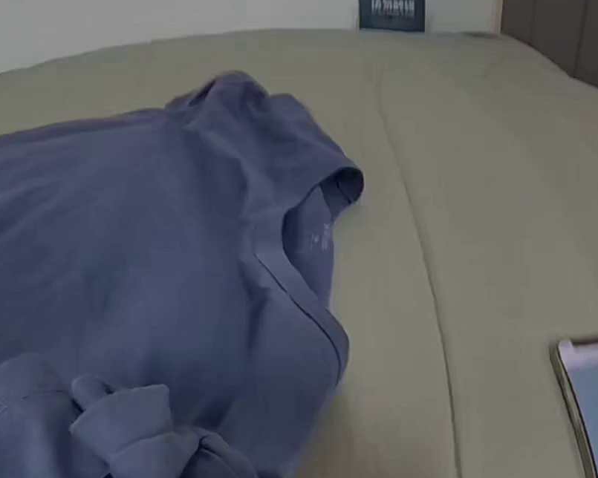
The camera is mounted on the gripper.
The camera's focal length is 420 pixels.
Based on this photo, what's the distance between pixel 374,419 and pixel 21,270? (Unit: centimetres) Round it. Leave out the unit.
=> 26
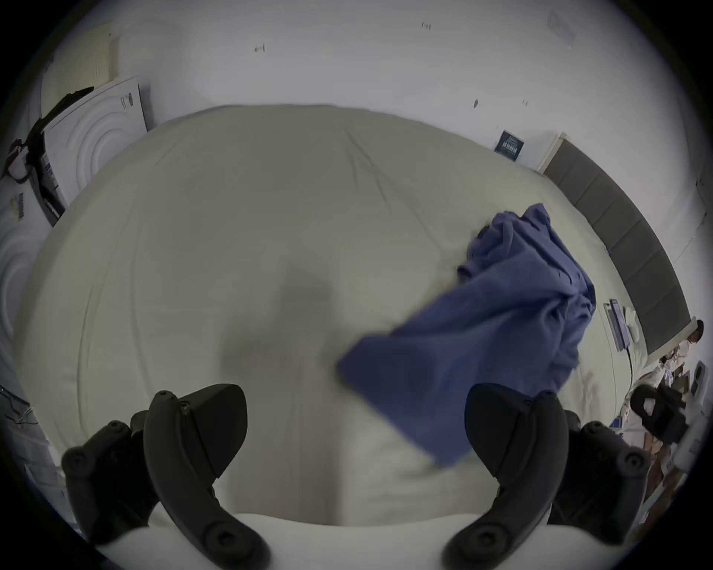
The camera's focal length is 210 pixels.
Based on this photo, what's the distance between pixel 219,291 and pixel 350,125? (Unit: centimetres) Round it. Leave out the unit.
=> 55
